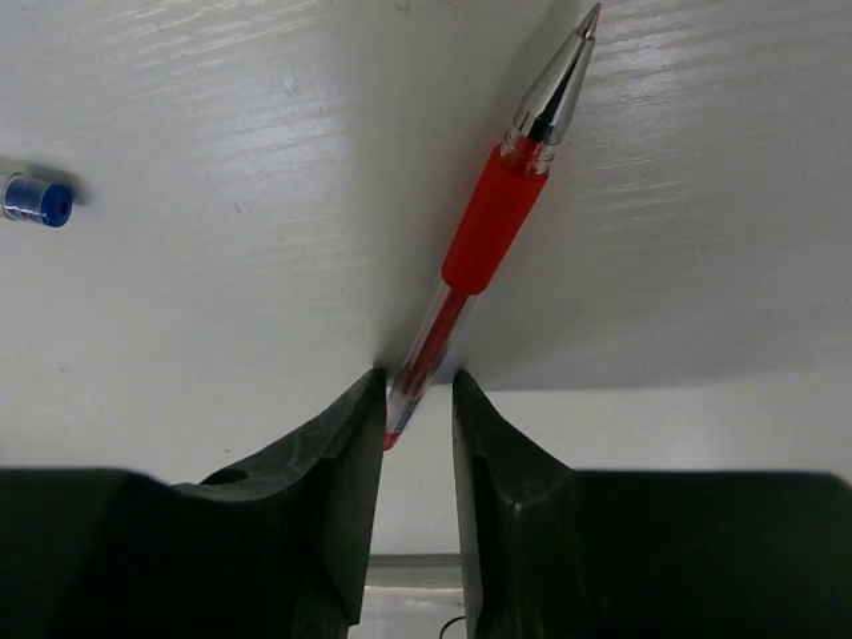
**How far laterally do the gripper fingers have to travel to be aligned with the red pen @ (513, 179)? A rough figure will do. Answer in a sentence.**
Compared with the fingertips, the red pen sits off to the side by 0.02 metres right.

